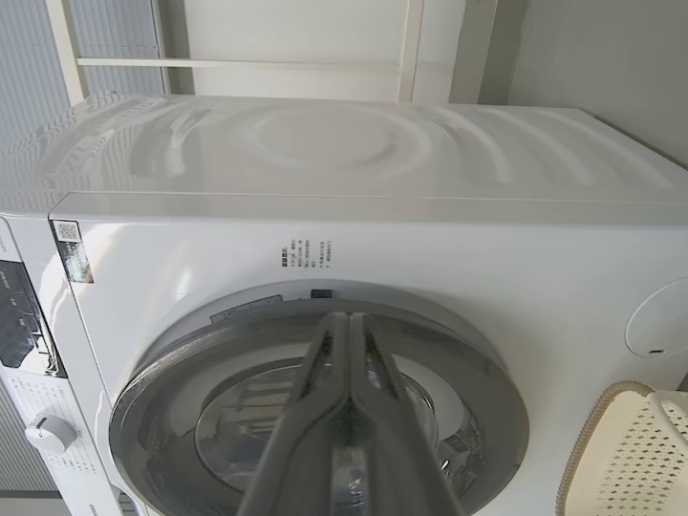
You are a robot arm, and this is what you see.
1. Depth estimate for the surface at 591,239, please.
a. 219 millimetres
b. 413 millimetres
b
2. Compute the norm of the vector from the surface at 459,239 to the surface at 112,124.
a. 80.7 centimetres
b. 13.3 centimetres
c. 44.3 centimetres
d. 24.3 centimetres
c
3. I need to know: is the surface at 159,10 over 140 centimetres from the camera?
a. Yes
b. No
b
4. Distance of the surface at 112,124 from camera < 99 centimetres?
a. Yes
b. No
a
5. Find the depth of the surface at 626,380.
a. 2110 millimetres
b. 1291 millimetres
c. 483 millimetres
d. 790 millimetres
c
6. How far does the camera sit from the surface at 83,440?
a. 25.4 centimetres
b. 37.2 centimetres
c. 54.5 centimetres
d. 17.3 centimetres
c
